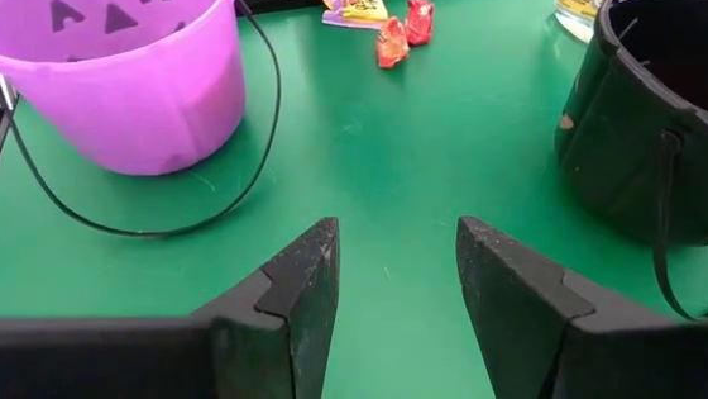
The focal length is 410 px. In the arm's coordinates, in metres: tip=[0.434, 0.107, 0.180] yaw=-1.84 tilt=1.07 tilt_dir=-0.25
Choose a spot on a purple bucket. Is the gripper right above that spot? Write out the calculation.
Purple bucket: pixel (115, 63)
Where the gripper would land: (387, 397)
Error right in the picture ≈ -0.154 m
Error up in the picture ≈ 0.141 m
Picture right, in the arm's axes = (cos(yaw), sin(yaw)) = (cos(-1.84), sin(-1.84)) = (-0.266, -0.964)
Picture up, in the arm's axes = (-sin(yaw), cos(yaw)) = (0.964, -0.266)
Move = error right * picture right + error up * picture up = -0.154 * (-0.266, -0.964) + 0.141 * (0.964, -0.266) = (0.177, 0.111) m
Goal = tip + move = (0.434, 0.107) + (0.177, 0.111) = (0.611, 0.218) m
Distance to move = sqrt(0.177^2 + 0.111^2) = 0.209 m
Lined up (within 0.02 m)? 0.209 >= 0.02, so no
